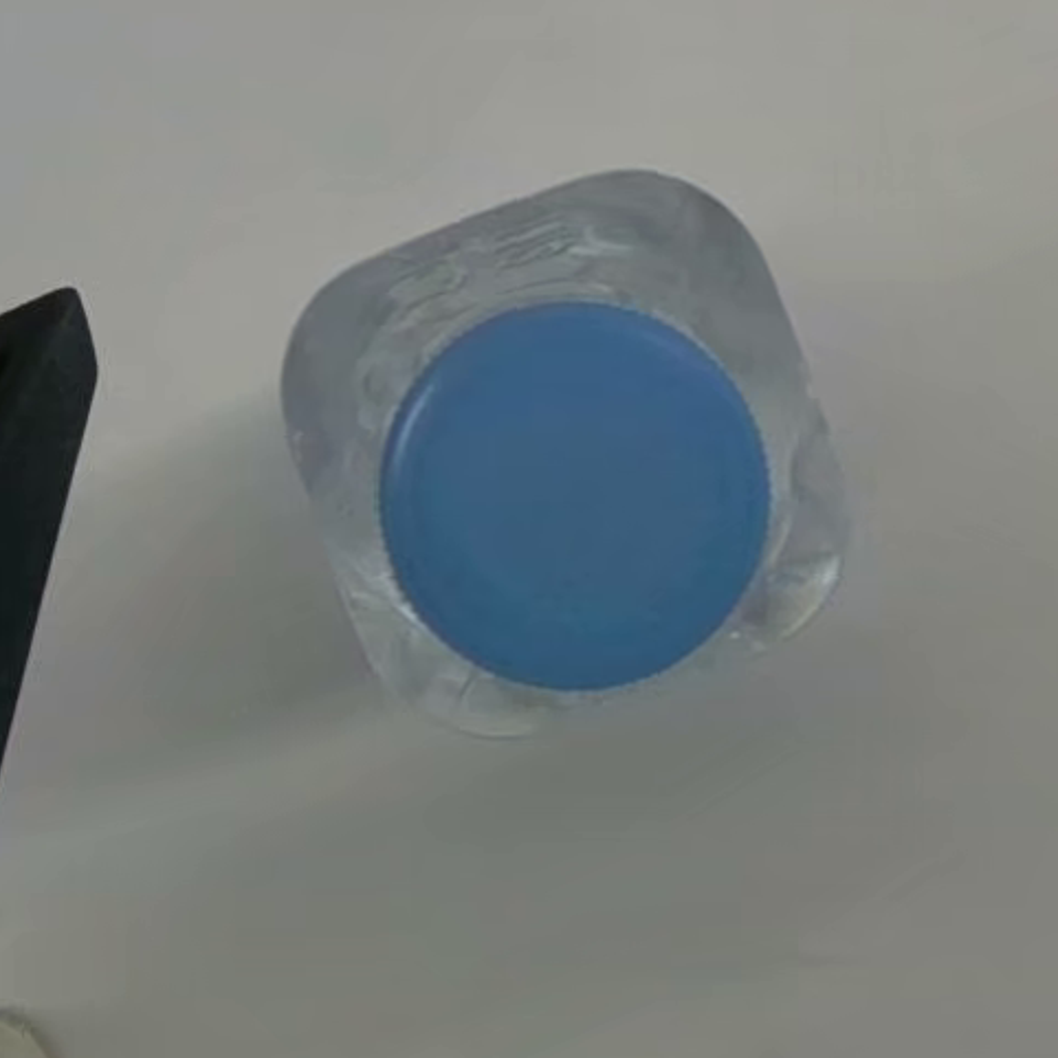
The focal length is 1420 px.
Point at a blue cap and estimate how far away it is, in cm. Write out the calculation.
Pixel: (570, 463)
Edges: (381, 496), (768, 496)
Span in pixels = 768 − 381 = 387 px
True span ≈ 3.1 cm
Depth = focal length × true span / span in pixels = 1420 × 3.1 / 387 = 11.4 cm
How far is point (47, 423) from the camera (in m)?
0.111
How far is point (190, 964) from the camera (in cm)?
28.9
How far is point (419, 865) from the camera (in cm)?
28.9
